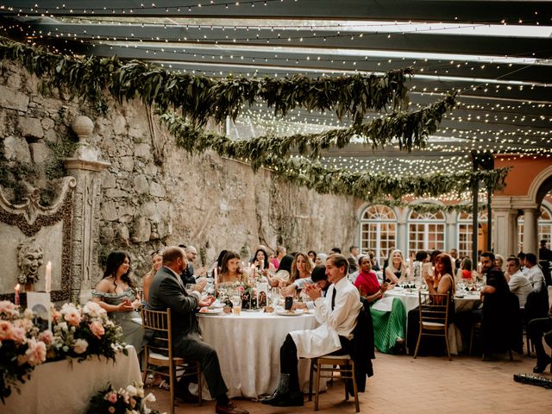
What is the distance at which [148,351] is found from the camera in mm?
4863

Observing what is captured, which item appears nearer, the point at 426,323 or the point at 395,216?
the point at 426,323

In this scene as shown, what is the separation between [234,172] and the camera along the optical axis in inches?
482

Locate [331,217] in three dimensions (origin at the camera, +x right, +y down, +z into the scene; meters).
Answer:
(2.00, 0.39, 19.77)

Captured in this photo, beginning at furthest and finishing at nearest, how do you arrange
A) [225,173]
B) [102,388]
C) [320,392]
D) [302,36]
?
[225,173]
[302,36]
[320,392]
[102,388]

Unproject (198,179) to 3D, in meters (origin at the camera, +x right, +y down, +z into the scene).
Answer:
(-1.50, -0.53, 10.66)

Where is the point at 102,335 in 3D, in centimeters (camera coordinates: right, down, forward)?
(-95, 70, 300)

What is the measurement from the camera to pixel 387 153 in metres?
14.4

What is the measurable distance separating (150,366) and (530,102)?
7257 millimetres

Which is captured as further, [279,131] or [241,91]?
[279,131]

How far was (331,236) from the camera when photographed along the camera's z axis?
776 inches

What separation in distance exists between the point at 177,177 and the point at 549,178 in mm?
9829

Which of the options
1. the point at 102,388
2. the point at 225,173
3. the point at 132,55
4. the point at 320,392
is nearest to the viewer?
the point at 102,388

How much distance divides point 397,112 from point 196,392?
3623mm

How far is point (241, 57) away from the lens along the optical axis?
7.42 m

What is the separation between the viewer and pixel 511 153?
13664 millimetres

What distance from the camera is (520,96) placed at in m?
8.26

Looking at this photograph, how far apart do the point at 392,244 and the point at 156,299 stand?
19828 mm

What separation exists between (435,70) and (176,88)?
3.87 meters

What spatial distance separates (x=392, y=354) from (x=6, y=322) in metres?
5.72

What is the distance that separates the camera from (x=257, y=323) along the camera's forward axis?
16.0ft

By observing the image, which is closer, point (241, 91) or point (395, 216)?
point (241, 91)

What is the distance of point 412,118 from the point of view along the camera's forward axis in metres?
5.93
